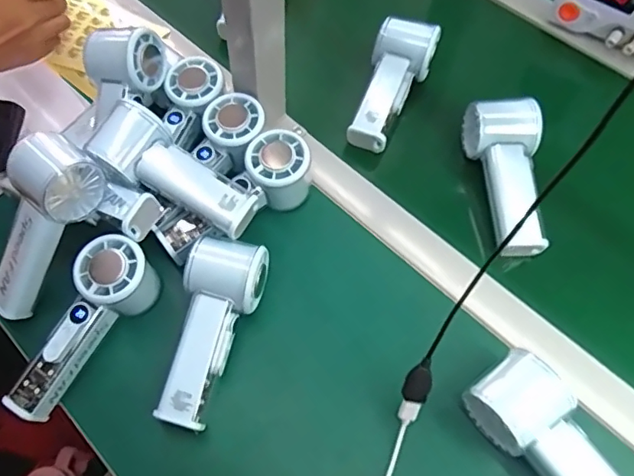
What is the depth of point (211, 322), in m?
0.401
